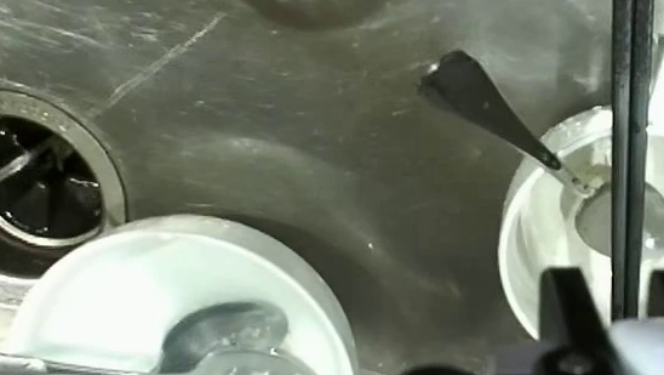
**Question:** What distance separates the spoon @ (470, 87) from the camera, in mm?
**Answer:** Roughly 289mm

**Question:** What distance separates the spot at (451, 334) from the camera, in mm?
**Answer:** Roughly 466mm

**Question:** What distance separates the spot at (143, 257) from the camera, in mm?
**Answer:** Roughly 417mm

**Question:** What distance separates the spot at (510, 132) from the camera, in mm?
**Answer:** Roughly 315mm

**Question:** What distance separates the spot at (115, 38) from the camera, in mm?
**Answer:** Roughly 442mm

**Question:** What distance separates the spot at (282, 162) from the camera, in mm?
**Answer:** Roughly 451mm

